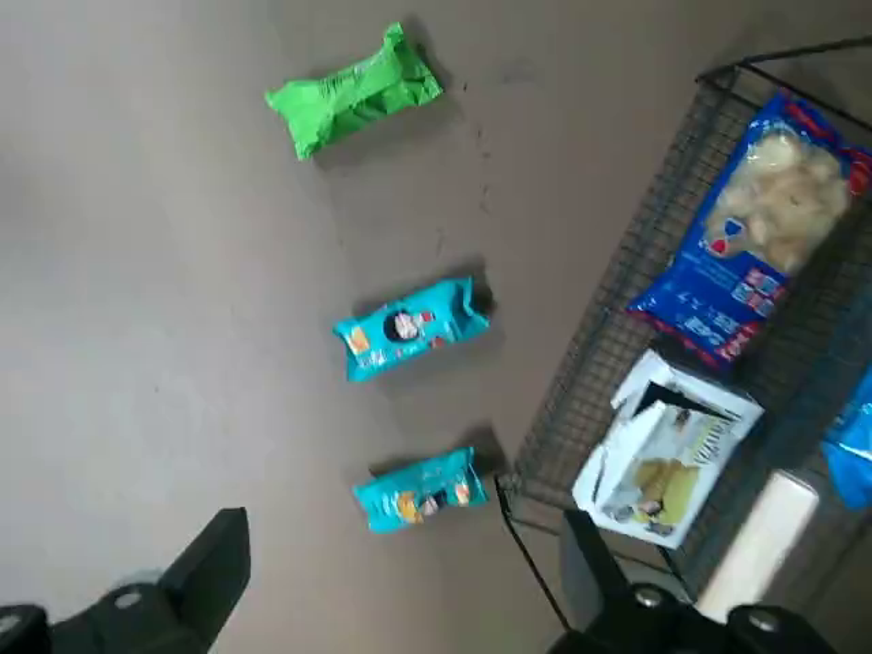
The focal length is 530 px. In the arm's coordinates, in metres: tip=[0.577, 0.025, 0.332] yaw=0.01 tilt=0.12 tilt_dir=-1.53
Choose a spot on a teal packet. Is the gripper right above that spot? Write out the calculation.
Teal packet: at (398, 500)
Where the gripper would land: (427, 312)
Gap right in the image ≈ -0.028 m
Gap up in the image ≈ -0.173 m
Image right, in the arm's axes = (cos(yaw), sin(yaw)) = (cos(0.01), sin(0.01)) = (1.000, 0.010)
Image up, in the arm's axes = (-sin(yaw), cos(yaw)) = (-0.010, 1.000)
Move = gap right * image right + gap up * image up = -0.028 * (1.000, 0.010) + (-0.173) * (-0.010, 1.000) = (-0.026, -0.173) m
New position = tip + move = (0.577, 0.025) + (-0.026, -0.173) = (0.551, -0.148) m
Length of the move = sqrt((-0.026)^2 + (-0.173)^2) = 0.175 m
Lined up (within 0.02 m)? 0.175 >= 0.02, so no
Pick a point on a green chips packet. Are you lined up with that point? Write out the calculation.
Green chips packet: at (322, 109)
Where the gripper would land: (427, 312)
Gap right in the image ≈ -0.075 m
Gap up in the image ≈ 0.158 m
Image right, in the arm's axes = (cos(yaw), sin(yaw)) = (cos(0.01), sin(0.01)) = (1.000, 0.010)
Image up, in the arm's axes = (-sin(yaw), cos(yaw)) = (-0.010, 1.000)
Move = gap right * image right + gap up * image up = -0.075 * (1.000, 0.010) + 0.158 * (-0.010, 1.000) = (-0.077, 0.157) m
New position = tip + move = (0.577, 0.025) + (-0.077, 0.157) = (0.500, 0.182) m
Length of the move = sqrt((-0.077)^2 + 0.157^2) = 0.175 m
Lined up (within 0.02 m)? 0.175 >= 0.02, so no
